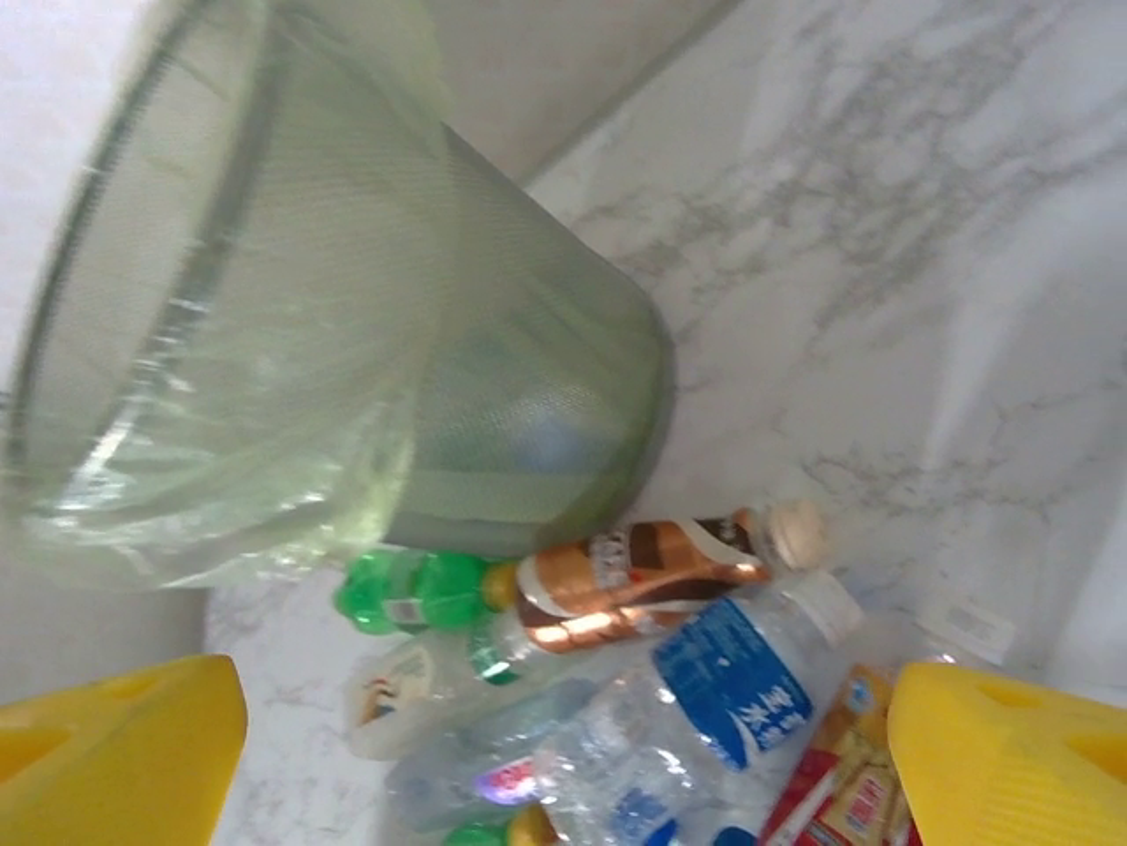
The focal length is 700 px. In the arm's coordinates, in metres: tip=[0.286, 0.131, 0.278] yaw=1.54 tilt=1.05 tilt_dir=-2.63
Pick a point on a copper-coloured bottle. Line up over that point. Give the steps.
Copper-coloured bottle: pixel (652, 571)
Spot straight below the gripper: (1011, 719)
Gap right in the image ≈ -0.131 m
Gap up in the image ≈ 0.068 m
Image right, in the arm's axes = (cos(yaw), sin(yaw)) = (cos(1.54), sin(1.54)) = (0.031, 1.000)
Image up, in the arm's axes = (-sin(yaw), cos(yaw)) = (-1.000, 0.031)
Move = gap right * image right + gap up * image up = -0.131 * (0.031, 1.000) + 0.068 * (-1.000, 0.031) = (-0.072, -0.129) m
New position = tip + move = (0.286, 0.131) + (-0.072, -0.129) = (0.214, 0.002) m
Distance to move = sqrt((-0.072)^2 + (-0.129)^2) = 0.148 m
Lined up already (within 0.02 m)? 0.148 >= 0.02, so no
